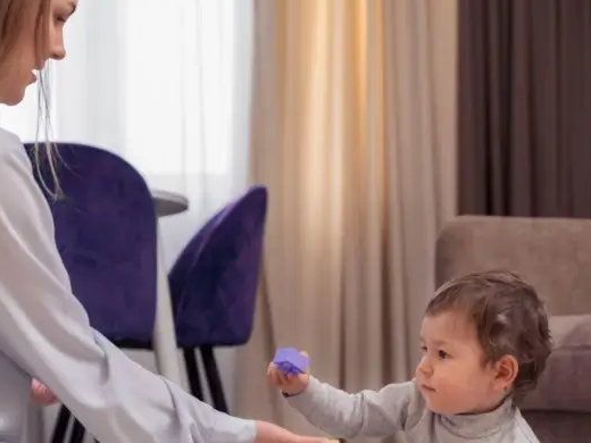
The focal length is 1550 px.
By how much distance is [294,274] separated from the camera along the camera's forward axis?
13.6ft

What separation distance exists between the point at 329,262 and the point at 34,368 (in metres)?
2.60

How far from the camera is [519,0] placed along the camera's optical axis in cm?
428

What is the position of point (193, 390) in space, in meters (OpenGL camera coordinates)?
(-0.25, -0.41, -3.73)

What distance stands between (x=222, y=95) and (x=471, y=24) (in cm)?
71

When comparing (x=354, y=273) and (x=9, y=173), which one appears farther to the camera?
(x=354, y=273)

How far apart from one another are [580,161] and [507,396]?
2.33m

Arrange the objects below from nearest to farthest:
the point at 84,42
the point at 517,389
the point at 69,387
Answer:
the point at 69,387
the point at 517,389
the point at 84,42

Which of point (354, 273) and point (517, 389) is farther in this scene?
point (354, 273)

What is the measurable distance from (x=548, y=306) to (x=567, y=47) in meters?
1.44

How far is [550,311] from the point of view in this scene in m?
3.07

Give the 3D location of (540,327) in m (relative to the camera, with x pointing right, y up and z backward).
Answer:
(0.33, -0.14, -2.07)

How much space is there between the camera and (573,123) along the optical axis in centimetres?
433

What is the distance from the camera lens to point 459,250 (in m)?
3.04

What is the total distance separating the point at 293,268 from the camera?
4.14 m

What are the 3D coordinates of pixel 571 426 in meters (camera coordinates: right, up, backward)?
(0.50, -0.38, -2.84)

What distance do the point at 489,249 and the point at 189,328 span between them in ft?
2.27

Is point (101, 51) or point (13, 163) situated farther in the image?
point (101, 51)

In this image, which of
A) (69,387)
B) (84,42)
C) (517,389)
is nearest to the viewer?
(69,387)

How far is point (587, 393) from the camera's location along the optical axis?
2.73 metres

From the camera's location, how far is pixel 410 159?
423cm

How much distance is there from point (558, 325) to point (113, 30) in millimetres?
1741

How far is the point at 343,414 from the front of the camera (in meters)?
2.10
